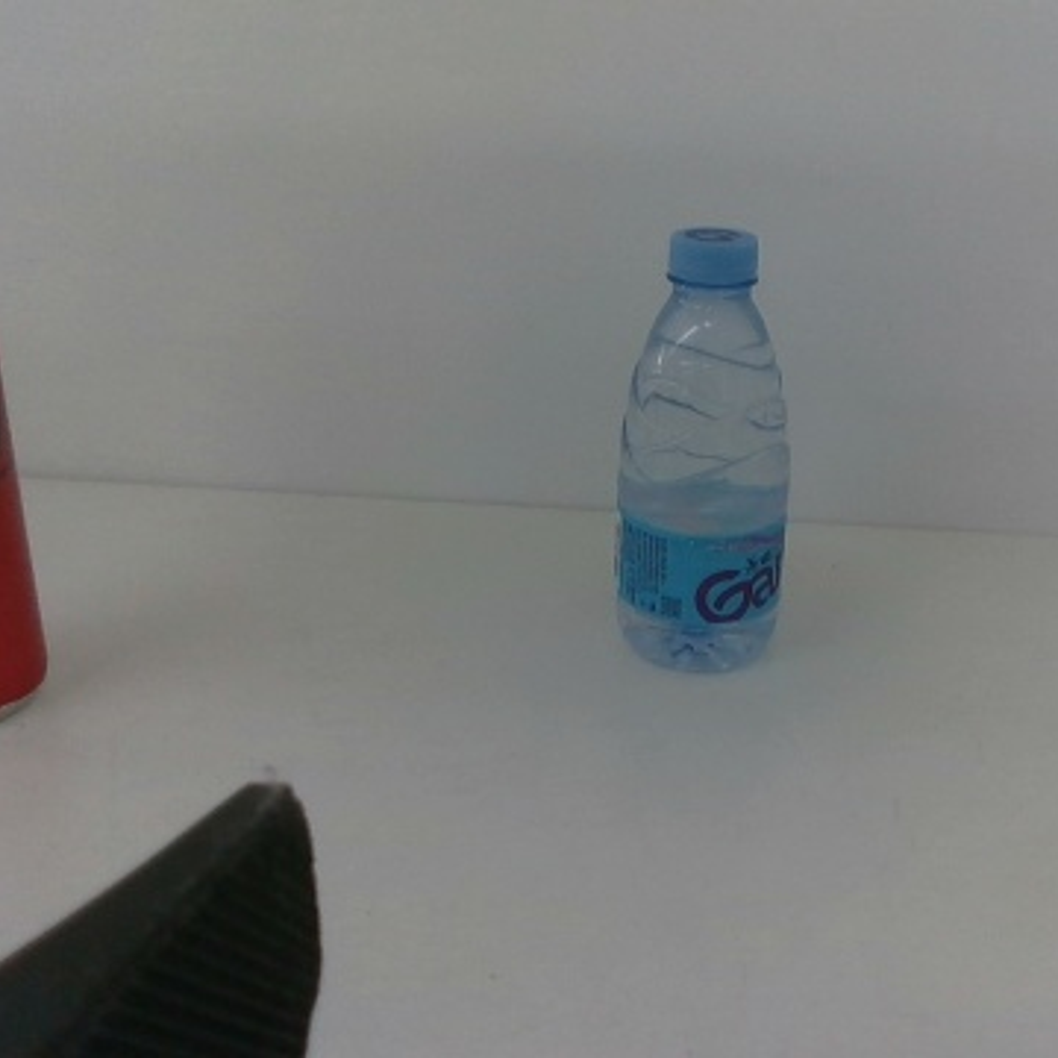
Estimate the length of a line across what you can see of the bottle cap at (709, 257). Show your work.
Real size ≈ 3.0 cm
Edge pixels: (671, 257), (756, 257)
Size in the image = 756 - 671 = 85 px
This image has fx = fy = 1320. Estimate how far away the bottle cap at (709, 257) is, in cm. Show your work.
Depth = focal length · real size / size in the image = 1320 · 3.0 / 85 = 46.6 cm
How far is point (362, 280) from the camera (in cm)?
61.2
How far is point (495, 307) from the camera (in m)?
0.614
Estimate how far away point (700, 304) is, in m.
0.475
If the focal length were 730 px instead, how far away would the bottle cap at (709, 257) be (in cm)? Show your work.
Depth = focal length · real size / size in the image = 730 · 3.0 / 85 = 25.8 cm
